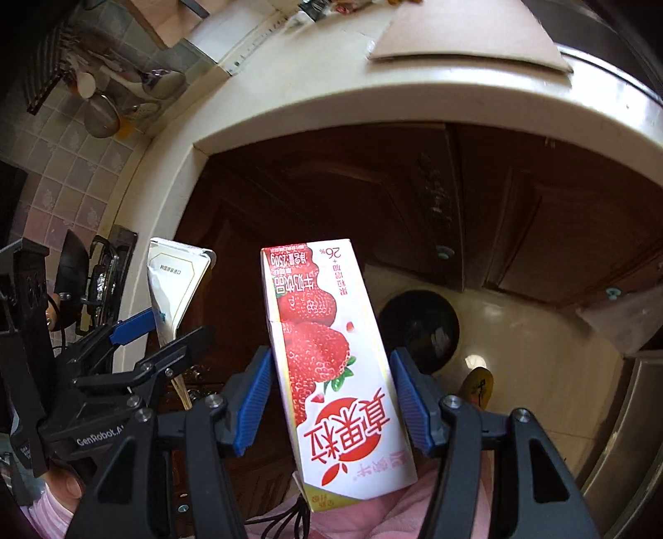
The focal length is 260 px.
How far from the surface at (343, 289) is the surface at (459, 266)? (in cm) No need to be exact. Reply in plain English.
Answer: Around 43 cm, point to point.
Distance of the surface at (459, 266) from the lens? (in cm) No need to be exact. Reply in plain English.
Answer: Close to 47 cm.
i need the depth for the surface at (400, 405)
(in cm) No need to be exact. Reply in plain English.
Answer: It's 10 cm away.
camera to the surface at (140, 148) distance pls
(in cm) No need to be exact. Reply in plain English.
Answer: 56 cm, roughly.
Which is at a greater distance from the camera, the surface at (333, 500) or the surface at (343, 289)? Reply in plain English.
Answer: the surface at (343, 289)
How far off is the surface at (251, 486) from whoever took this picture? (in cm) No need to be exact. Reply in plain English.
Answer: It's 60 cm away.
